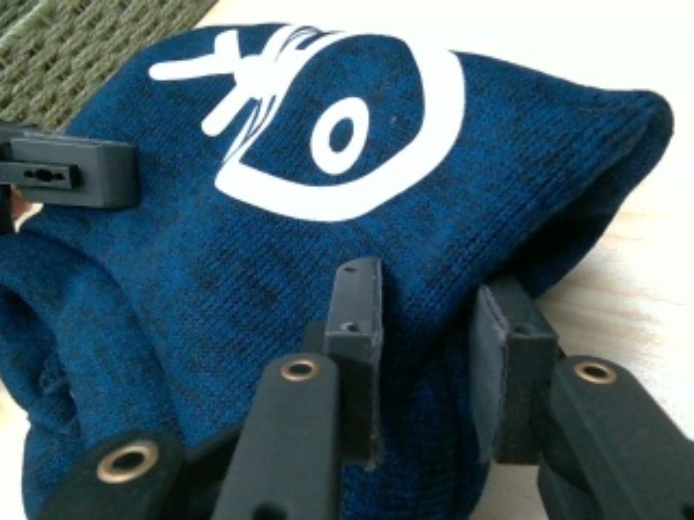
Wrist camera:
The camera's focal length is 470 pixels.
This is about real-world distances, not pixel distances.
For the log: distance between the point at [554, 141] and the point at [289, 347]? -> It's about 6.4 centimeters.
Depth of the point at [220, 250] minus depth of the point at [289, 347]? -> 2.5 centimeters behind.
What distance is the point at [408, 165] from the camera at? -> Roughly 9.8 centimeters.
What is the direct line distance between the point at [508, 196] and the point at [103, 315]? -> Roughly 12.3 centimeters.
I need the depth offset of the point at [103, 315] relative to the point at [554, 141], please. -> Something like 6.5 centimeters.
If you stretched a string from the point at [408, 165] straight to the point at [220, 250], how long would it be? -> Estimated: 5.4 centimeters.
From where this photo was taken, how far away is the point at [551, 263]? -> 10.0 centimeters, roughly.
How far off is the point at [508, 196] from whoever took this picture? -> I'd estimate 8.2 centimeters.
